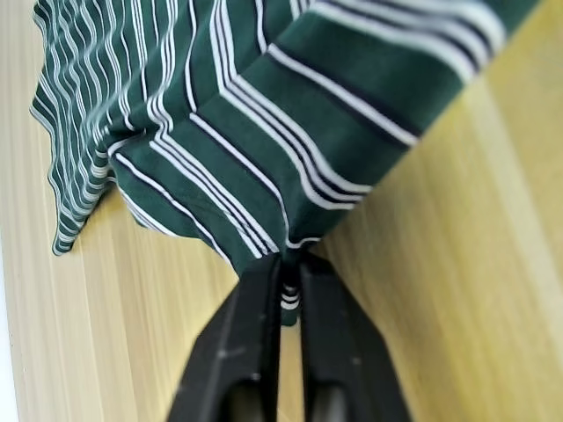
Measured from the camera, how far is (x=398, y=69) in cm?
6.5

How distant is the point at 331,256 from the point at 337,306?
0.079 ft

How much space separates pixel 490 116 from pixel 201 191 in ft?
0.33

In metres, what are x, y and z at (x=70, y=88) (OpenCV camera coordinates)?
(-0.197, -0.129, 0.245)

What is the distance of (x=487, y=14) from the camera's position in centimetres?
5.9

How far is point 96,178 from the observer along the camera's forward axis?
0.628 ft

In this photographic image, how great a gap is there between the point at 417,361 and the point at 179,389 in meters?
0.07

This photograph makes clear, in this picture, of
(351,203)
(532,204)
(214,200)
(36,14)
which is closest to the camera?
(532,204)

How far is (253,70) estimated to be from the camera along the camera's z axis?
8.9cm

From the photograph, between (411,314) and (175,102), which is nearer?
(411,314)

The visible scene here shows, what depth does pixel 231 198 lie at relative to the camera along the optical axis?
107mm

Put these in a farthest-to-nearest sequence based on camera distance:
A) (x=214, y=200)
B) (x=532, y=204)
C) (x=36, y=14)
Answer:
(x=36, y=14), (x=214, y=200), (x=532, y=204)

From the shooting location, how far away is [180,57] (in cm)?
12.0

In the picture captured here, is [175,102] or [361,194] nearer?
[361,194]

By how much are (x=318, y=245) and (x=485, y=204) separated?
4.7cm

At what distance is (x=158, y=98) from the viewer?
4.93 inches

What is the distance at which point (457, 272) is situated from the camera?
71 millimetres

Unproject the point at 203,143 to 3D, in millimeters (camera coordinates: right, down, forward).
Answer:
(-33, -35, 110)

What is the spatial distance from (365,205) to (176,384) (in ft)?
0.53

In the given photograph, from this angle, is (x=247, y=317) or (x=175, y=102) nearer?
(x=247, y=317)

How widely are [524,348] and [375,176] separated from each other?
55mm

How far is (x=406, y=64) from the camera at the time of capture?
0.209 feet

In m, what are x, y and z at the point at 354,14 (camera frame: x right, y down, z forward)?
(0.018, -0.053, 0.066)
